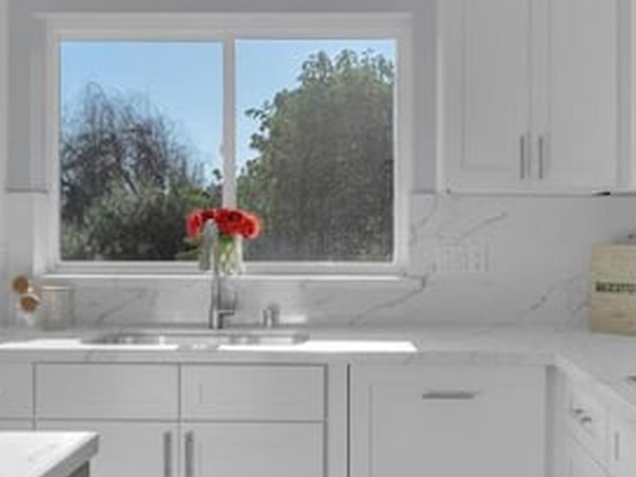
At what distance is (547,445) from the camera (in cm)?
303

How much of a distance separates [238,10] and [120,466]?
1765 mm

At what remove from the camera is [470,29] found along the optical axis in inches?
130

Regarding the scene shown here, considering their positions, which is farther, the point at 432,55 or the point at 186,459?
the point at 432,55

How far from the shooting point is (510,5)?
3.28 metres

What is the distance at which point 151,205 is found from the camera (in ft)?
12.8

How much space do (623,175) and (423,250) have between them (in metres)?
0.81

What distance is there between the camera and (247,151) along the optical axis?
12.7 ft

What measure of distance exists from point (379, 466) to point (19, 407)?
115 cm

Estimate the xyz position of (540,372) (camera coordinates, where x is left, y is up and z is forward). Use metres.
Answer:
(-0.70, -0.42, 3.03)

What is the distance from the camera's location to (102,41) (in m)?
3.91

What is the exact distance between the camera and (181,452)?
3.10 m

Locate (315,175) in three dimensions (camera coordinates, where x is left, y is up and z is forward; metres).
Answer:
(0.01, 0.25, 3.84)

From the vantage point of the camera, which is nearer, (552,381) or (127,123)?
(552,381)

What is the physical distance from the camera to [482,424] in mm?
3040

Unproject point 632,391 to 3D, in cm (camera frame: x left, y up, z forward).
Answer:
(-73, -35, 223)

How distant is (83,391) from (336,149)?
1372 millimetres

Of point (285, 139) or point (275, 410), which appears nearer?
point (275, 410)

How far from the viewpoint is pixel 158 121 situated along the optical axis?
3901 millimetres

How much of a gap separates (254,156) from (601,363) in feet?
5.61

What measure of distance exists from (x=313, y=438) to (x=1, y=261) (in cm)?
150
